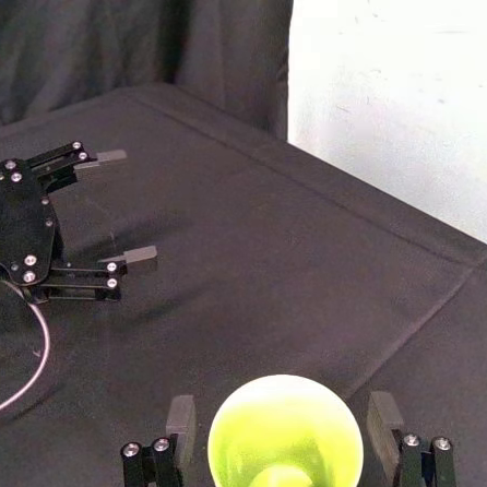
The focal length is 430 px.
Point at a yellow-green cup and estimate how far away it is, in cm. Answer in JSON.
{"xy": [285, 437], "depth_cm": 21.0}
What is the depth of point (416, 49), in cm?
64.0
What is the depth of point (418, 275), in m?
0.373
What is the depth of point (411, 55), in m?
0.650
